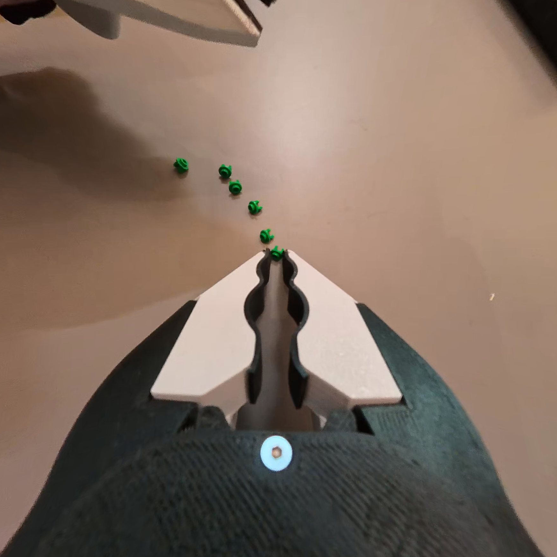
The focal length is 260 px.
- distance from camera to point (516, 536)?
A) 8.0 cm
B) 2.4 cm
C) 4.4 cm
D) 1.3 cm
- C
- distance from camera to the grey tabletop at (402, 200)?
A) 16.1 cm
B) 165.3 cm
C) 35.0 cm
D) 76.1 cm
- A
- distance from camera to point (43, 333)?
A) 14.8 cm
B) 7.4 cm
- A
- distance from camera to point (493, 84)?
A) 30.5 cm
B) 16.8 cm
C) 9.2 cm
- B
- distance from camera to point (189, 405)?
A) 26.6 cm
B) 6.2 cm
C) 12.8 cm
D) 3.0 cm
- B
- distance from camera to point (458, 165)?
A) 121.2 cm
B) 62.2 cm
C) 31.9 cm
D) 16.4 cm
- D
